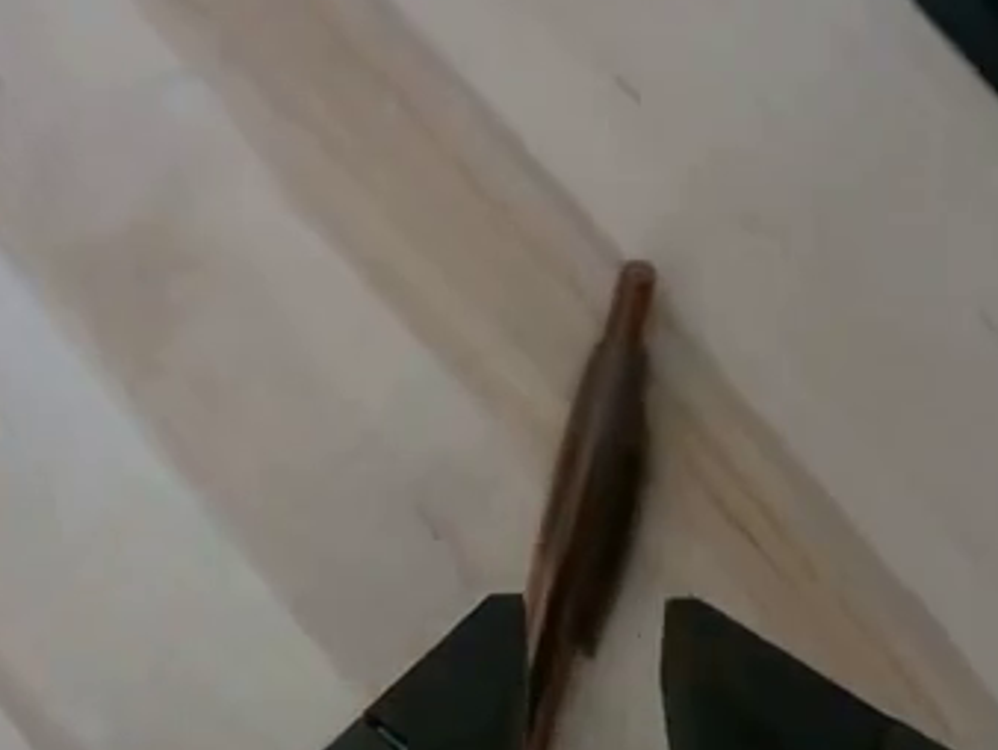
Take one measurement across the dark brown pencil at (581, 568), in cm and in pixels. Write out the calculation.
Physical size: about 1.4 cm
Edges: (535, 557), (618, 578)
Apparent size = sqrt((618 - 535)^2 + (578 - 557)^2) = 86 px
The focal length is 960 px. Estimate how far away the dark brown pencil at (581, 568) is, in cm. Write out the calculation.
Distance from the camera = focal length * physical size / apparent size = 960 * 1.4 / 86 = 15.6 cm
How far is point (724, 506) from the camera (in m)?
0.16
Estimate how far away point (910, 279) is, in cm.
16.6
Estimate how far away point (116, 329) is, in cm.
16.5
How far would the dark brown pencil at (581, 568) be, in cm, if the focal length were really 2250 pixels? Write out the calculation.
Distance from the camera = focal length * physical size / apparent size = 2250 * 1.4 / 86 = 36.6 cm
